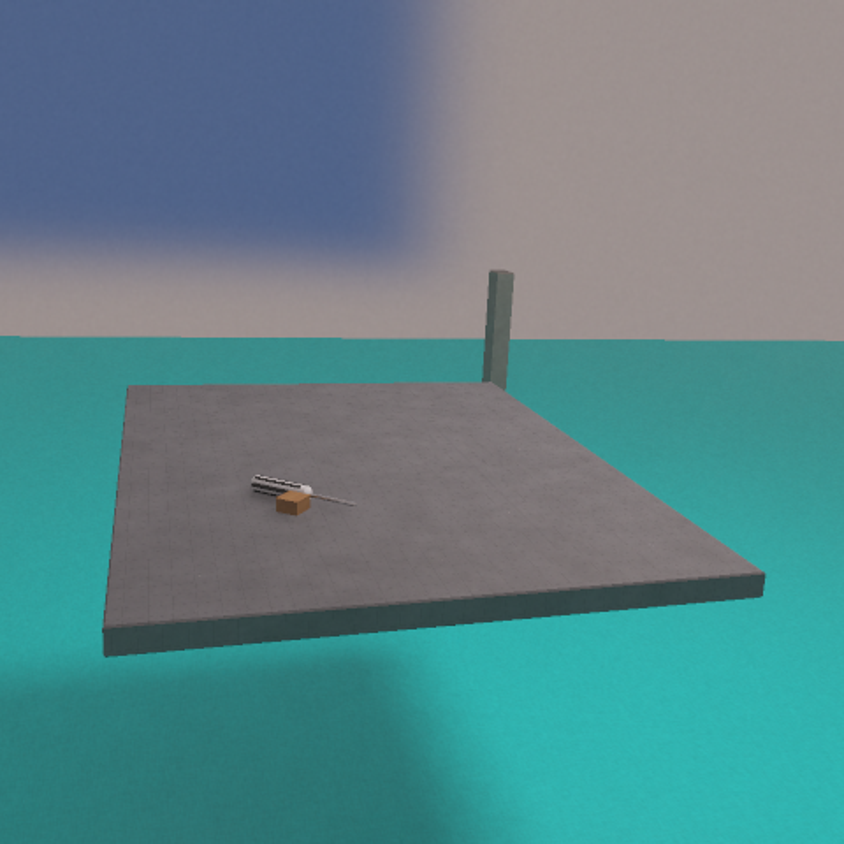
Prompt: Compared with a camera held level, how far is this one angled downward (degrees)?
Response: 15°

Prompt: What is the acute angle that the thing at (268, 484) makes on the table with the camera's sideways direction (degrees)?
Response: 26°

